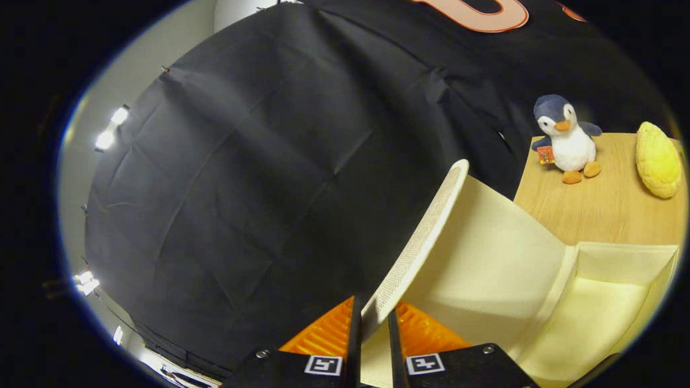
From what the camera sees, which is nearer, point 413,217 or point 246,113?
point 246,113

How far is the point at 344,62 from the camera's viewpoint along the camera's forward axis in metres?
0.651

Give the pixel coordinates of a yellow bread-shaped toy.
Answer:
(657, 160)

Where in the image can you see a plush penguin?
[567, 138]

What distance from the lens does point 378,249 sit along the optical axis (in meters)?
0.762

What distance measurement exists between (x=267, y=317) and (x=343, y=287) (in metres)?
0.331

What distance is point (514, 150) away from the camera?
0.695 metres

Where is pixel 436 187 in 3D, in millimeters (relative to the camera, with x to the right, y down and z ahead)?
(352, -34, 792)

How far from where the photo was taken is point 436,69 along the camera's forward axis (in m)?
0.606

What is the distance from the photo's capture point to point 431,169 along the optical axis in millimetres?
784

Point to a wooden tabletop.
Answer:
(597, 208)

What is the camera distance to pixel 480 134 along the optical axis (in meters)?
0.692

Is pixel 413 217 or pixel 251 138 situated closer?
pixel 251 138

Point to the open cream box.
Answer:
(604,294)

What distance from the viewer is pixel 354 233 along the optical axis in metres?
0.741

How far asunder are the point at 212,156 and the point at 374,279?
0.773 meters

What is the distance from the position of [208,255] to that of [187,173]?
32.9cm

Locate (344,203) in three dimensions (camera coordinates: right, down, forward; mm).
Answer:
(-2, 35, 730)

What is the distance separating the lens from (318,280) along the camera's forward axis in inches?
27.91

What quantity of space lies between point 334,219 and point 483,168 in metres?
0.638
